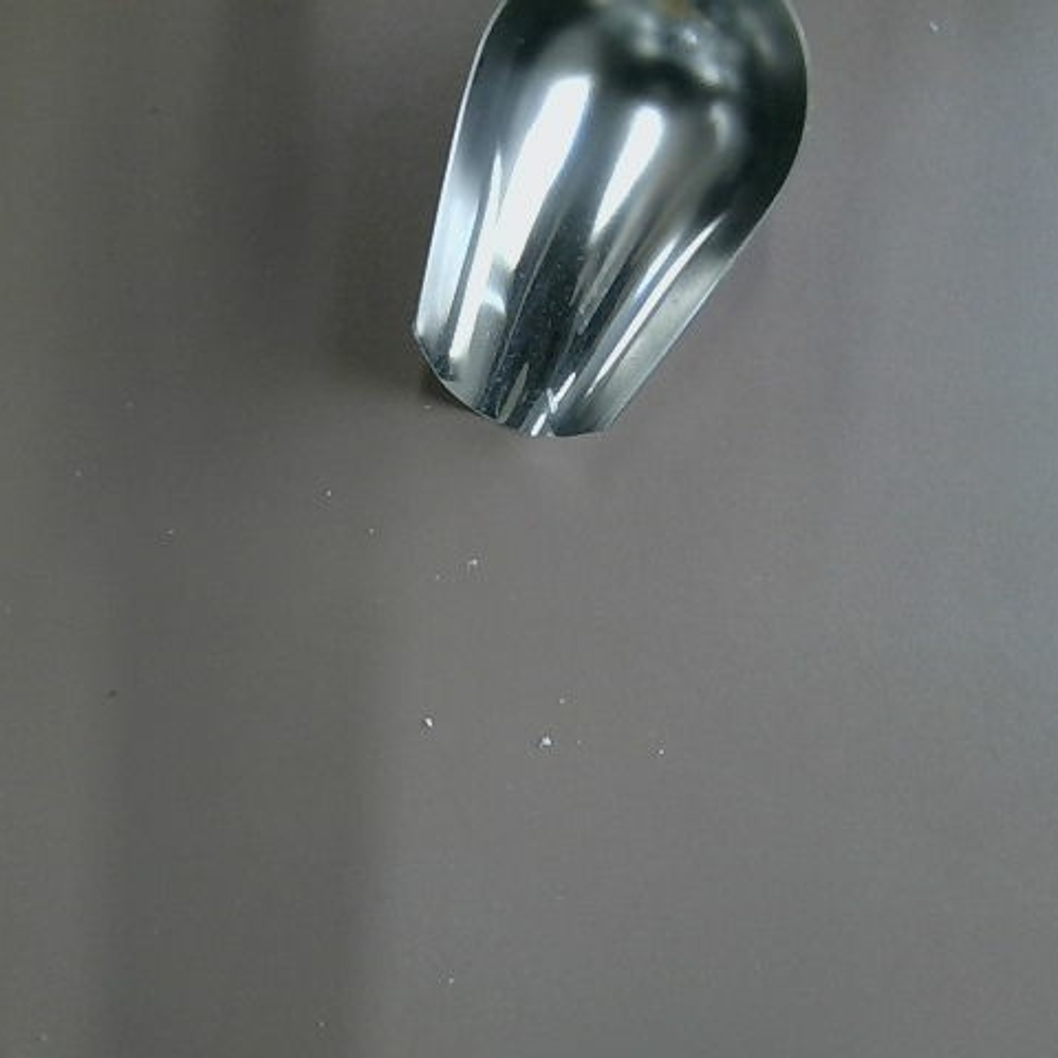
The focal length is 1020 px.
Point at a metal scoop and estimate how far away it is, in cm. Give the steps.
Pixel: (609, 201)
Edge pixels: (446, 170), (747, 238)
Apparent size = sqrt((747 - 446)**2 + (238 - 170)**2) = 309 px
Actual size ~ 9.3 cm
Distance from the camera = focal length * actual size / apparent size = 1020 * 9.3 / 309 = 30.7 cm
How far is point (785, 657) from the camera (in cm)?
33.8
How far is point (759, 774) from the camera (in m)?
0.339
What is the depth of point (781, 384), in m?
0.334
